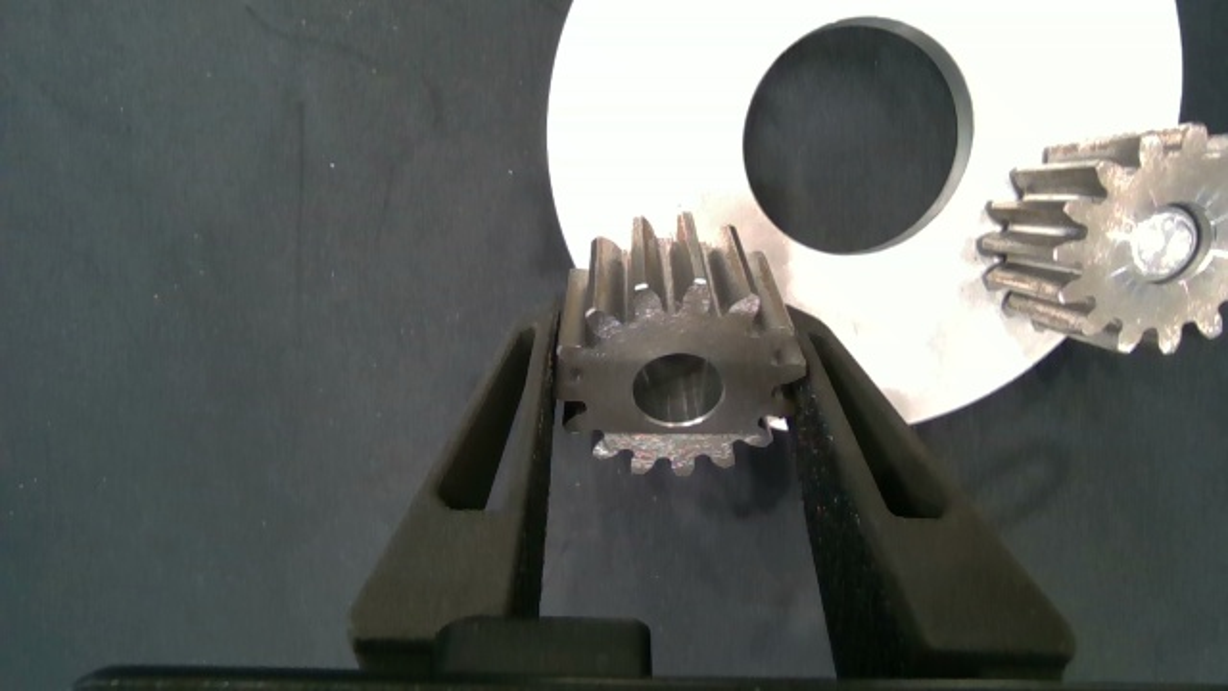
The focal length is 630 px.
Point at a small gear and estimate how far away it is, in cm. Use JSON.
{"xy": [1109, 242], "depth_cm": 11.6}
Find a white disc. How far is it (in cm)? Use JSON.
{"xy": [1060, 68], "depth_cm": 13.2}
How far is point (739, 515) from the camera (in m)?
0.169
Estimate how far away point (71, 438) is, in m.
0.169
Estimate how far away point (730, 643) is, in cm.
17.9
